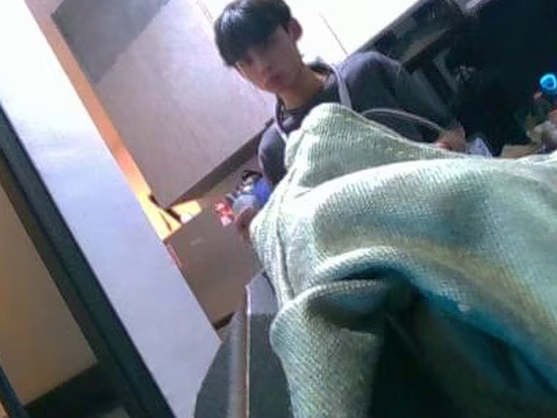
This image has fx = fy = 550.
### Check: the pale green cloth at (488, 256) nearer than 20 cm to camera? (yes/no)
yes

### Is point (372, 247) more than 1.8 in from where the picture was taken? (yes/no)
yes

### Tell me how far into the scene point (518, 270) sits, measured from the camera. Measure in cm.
6.5 cm

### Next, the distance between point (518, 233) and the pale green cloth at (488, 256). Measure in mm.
4 mm

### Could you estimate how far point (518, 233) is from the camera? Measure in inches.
2.6 in

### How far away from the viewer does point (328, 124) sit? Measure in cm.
10.2 cm

